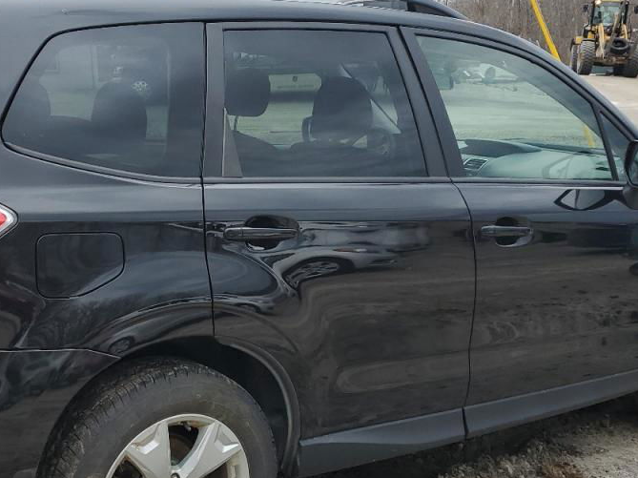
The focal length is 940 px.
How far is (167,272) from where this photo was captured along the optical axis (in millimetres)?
2520

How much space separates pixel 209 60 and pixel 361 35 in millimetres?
626

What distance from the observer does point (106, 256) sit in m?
2.43

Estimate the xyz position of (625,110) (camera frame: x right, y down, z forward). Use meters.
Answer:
(7.39, -3.11, 23.98)

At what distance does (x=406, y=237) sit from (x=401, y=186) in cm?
18

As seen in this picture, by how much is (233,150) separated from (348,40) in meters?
0.66

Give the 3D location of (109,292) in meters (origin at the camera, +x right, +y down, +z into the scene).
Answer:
(-0.55, 0.14, 2.42)

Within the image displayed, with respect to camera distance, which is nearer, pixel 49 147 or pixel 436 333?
pixel 49 147

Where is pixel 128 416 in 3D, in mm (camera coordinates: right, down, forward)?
(-507, 473, 2455)

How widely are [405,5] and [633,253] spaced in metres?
1.28

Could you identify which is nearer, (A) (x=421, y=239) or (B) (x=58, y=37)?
(B) (x=58, y=37)

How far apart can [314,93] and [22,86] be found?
986mm

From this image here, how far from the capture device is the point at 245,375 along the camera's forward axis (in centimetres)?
285

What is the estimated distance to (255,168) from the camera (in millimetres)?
2826

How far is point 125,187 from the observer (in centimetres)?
253

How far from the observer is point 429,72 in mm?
3318

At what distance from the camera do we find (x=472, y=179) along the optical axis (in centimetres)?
330

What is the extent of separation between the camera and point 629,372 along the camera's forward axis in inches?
153

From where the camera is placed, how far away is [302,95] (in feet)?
9.98

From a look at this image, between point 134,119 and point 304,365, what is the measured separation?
888 millimetres

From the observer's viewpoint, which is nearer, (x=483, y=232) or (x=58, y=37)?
(x=58, y=37)
